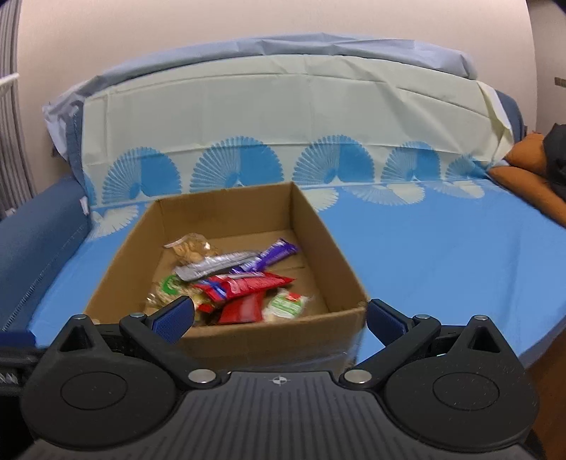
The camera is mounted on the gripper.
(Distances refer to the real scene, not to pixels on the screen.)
| measured distance pixel (159, 189) to pixel (339, 249) | 62.7 centimeters |
| lens-to-pixel (315, 274) distance | 39.2 centimeters |
| pixel (287, 350) depth (from camera) | 21.4 centimeters |
| nearer of pixel (339, 249) and pixel (172, 91) | pixel (339, 249) |
| Distance (pixel (287, 350), pixel (129, 64)) | 88.3 centimeters |
| camera depth of pixel (129, 64) | 59.4 centimeters |
| closer: pixel (159, 189) or pixel (472, 312) | pixel (472, 312) |
